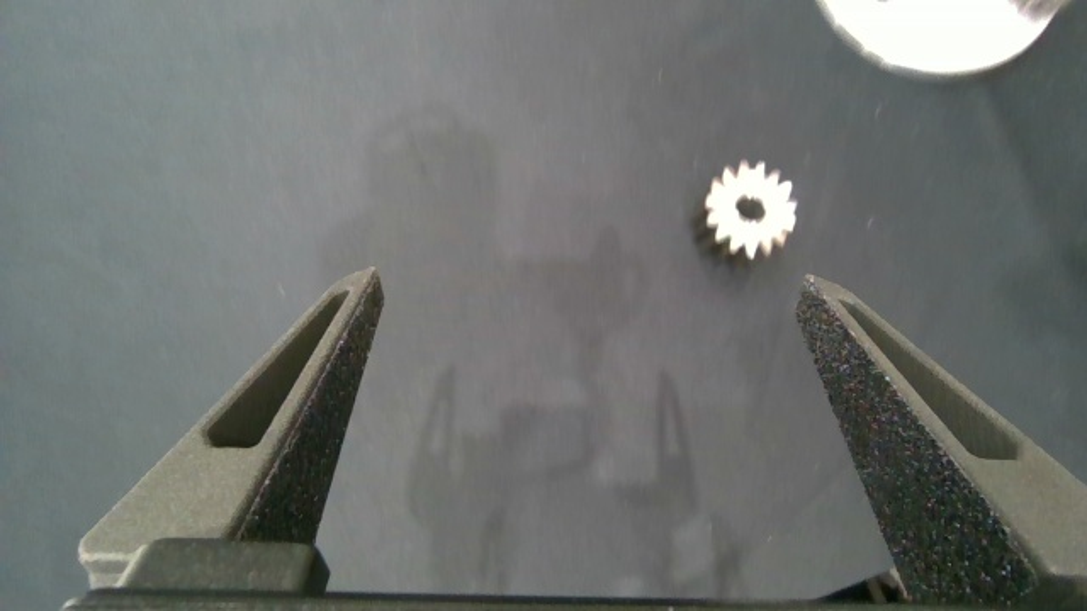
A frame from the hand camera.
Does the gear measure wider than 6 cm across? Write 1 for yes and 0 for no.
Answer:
0
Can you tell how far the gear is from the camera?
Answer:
26 cm
